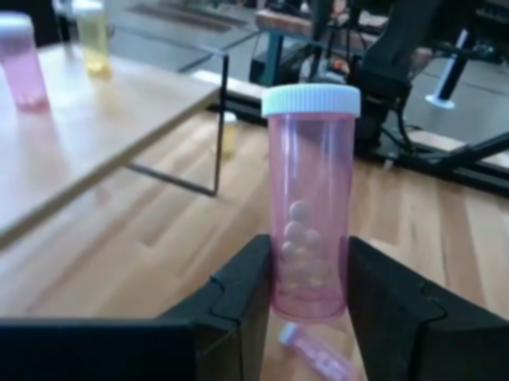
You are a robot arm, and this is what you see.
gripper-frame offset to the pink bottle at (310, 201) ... Left by 0.2 centimeters / up by 2.2 centimeters / back by 1.1 centimeters.
